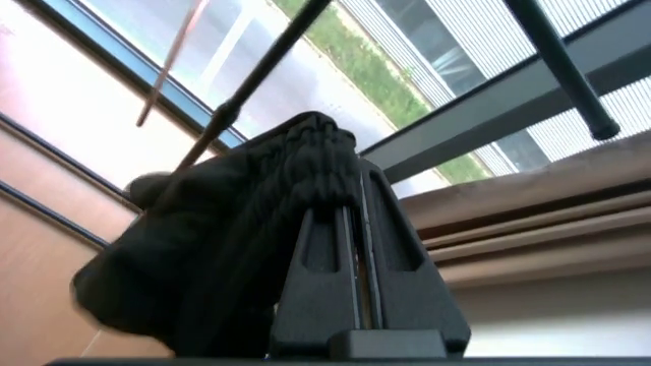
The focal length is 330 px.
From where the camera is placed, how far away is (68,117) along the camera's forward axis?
1.093m

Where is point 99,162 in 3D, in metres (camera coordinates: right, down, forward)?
(-0.766, -0.074, 1.112)

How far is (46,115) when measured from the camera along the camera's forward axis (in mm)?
1056

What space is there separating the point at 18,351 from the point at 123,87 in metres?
0.892

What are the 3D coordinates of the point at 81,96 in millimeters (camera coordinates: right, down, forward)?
(-848, -308, 1139)

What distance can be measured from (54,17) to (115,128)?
0.446m

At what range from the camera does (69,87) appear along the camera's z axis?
1.122 meters

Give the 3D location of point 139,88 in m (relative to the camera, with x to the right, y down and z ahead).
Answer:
(-0.718, -0.371, 1.274)

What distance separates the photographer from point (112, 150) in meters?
1.147

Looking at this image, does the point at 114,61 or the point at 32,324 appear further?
the point at 114,61

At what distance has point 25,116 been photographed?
1.022 metres

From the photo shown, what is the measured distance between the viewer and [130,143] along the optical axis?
1.193m

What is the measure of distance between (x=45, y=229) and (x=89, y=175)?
0.203 metres

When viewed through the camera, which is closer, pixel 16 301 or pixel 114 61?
pixel 16 301

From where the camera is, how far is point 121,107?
1210mm

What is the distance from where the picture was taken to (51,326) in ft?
3.016

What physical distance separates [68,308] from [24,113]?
624 millimetres

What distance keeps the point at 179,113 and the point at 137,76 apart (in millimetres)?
197

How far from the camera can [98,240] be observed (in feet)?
3.420

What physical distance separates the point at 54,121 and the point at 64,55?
0.263 meters
